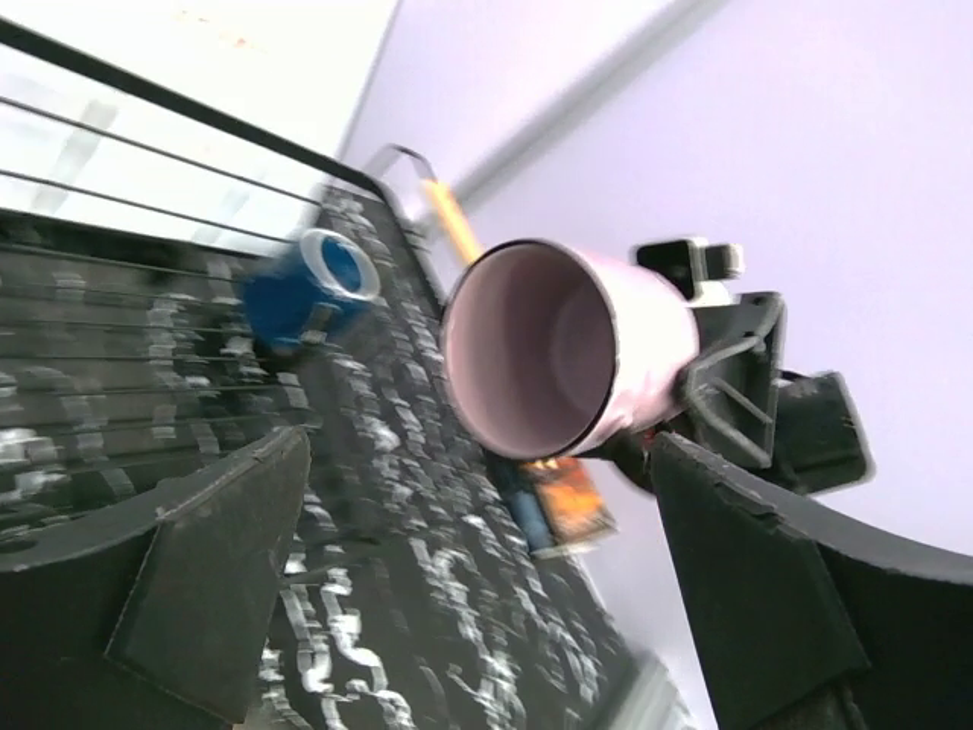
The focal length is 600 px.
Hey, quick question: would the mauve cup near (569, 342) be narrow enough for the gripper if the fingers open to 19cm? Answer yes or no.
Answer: yes
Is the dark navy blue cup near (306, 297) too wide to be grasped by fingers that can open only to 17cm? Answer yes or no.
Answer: no
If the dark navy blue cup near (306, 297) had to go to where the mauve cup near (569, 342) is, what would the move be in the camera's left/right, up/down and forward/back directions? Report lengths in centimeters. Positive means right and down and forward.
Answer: [+18.5, +4.6, -19.2]
